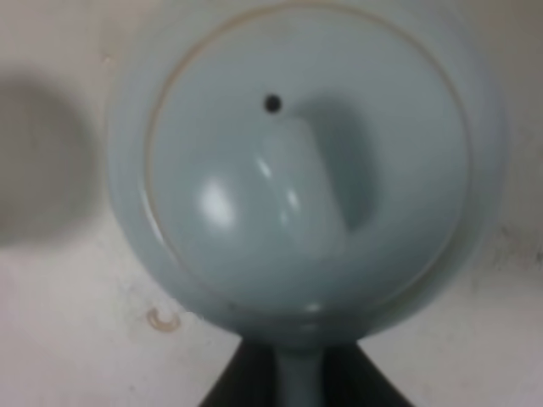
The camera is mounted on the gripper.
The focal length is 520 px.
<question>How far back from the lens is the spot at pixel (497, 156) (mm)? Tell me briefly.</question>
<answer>It's roughly 145 mm from the lens.</answer>
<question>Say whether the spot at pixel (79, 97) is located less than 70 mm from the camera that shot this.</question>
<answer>Nope</answer>
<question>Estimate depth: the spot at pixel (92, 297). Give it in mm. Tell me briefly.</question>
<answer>It's about 173 mm away.</answer>
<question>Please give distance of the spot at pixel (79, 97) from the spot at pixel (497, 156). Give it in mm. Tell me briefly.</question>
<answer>approx 123 mm</answer>
